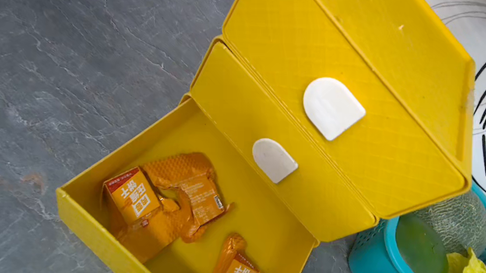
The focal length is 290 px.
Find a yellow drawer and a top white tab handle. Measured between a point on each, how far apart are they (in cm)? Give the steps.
Yellow drawer: at (329, 14), depth ≈ 17.6 cm
Top white tab handle: at (335, 109), depth ≈ 19.3 cm
Gap across the image ≈ 5.2 cm
Depth gap = 19.3 - 17.6 = 1.7 cm
Distance = sqrt(gap across the image^2 + depth gap^2) = sqrt(5.2^2 + 1.7^2) = 5.5 cm
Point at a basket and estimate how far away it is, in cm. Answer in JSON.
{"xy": [379, 267], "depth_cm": 33.4}
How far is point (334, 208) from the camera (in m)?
0.249
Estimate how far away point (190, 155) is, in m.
0.318
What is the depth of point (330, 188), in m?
0.239
